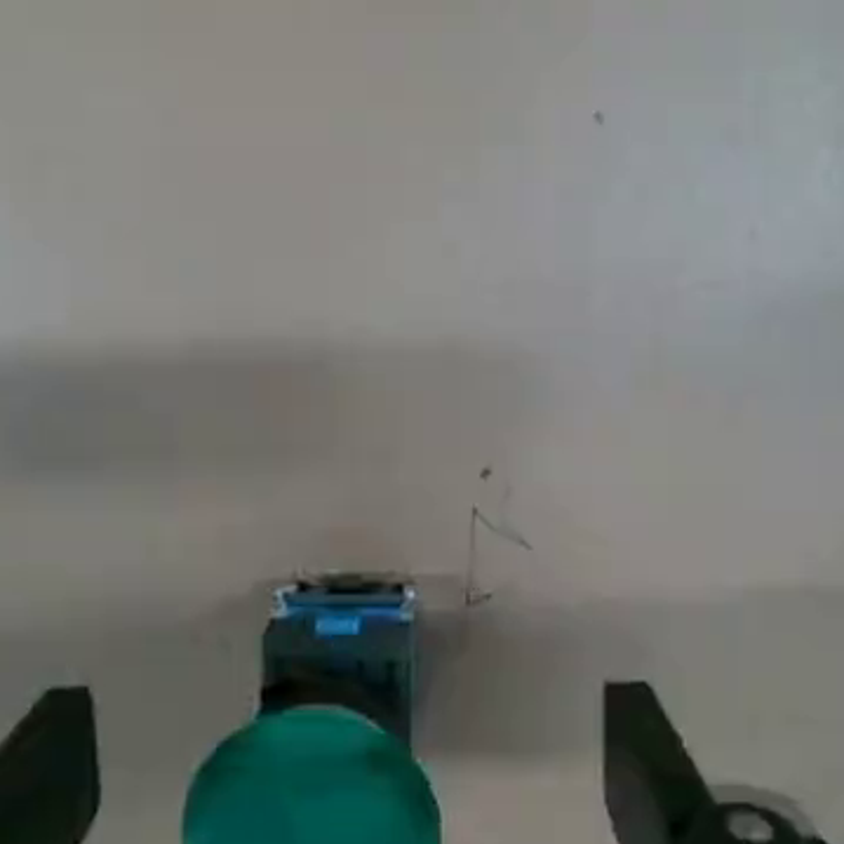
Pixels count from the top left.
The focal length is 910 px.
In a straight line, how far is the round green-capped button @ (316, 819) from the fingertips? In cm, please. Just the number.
3.1

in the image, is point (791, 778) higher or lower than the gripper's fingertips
lower

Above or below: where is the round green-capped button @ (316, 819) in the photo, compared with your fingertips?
below

